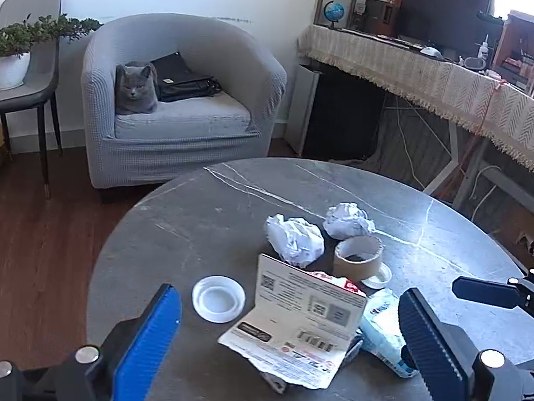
Question: Which way should the cat slide to get farther from the centre of the photo, left or right?
Answer: left

Question: Sweeping a vertical line from the image's left edge toward its right, would it reach the small white cap at (217, 297) before the cat?
Answer: no

Question: Which of the cat or the small white cap at (217, 297) has the larger y coordinate if y increases downward in the image?
Answer: the small white cap

Question: Would the small white cap at (217, 297) lead if the cat and the small white cap at (217, 297) got reeled in toward the camera together?
Answer: yes

Question: Reading the image line by line, starting at the top like a page of text, which of the cat or the small white cap at (217, 297) comes later?
Answer: the small white cap

Question: If you ran a tape measure from the lens to each object, which of the cat or the small white cap at (217, 297) would give the larger reading?
Answer: the cat

